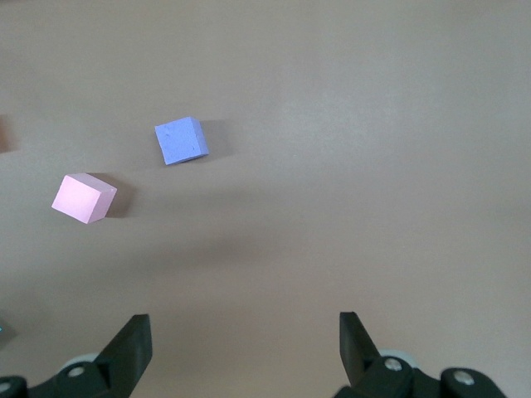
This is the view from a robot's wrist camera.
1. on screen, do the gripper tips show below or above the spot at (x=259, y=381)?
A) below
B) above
B
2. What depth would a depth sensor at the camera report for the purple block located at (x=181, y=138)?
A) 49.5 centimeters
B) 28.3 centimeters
A
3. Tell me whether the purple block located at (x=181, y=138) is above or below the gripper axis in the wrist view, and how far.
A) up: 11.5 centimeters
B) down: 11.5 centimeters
A
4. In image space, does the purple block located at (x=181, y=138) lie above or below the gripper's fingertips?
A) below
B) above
B
